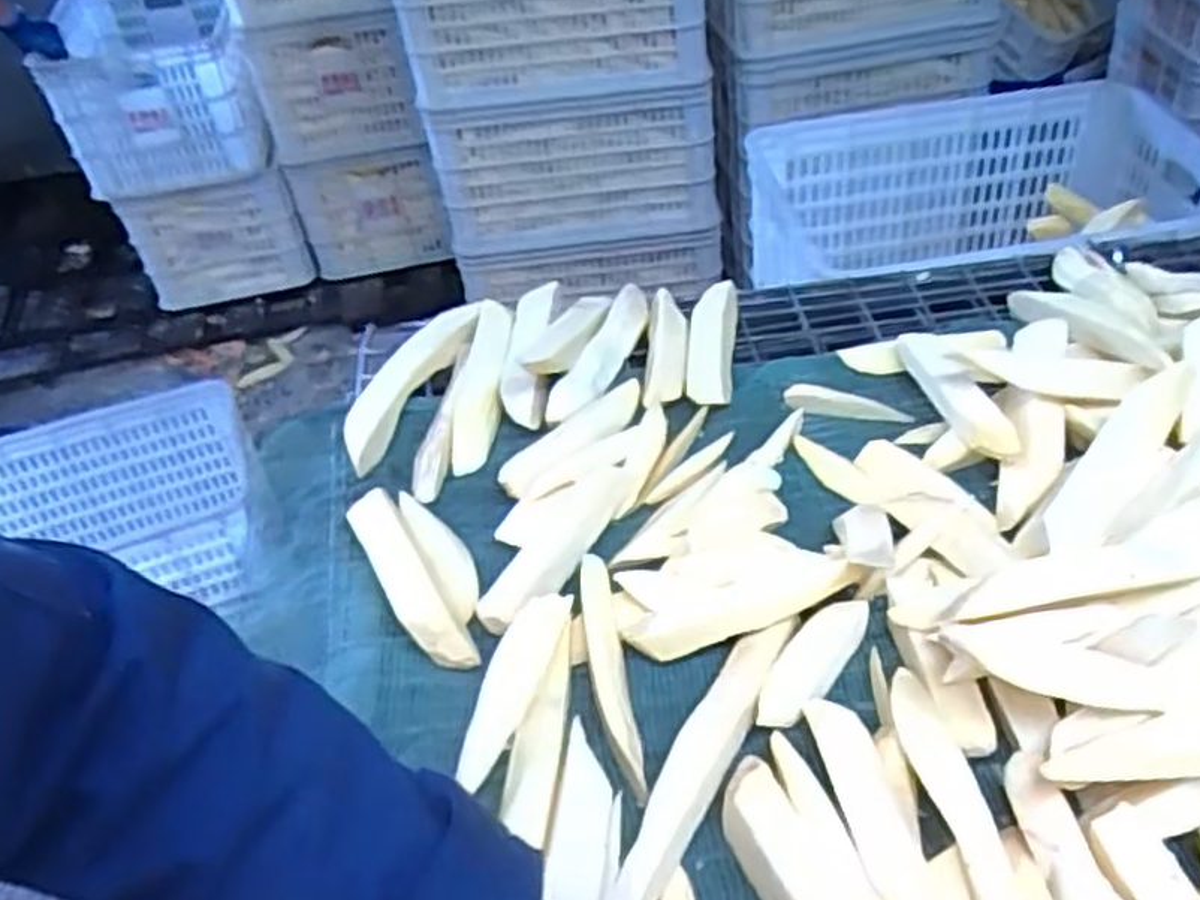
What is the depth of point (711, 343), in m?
0.856
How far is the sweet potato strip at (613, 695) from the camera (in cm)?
62.6
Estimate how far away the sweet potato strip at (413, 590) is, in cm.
67.5
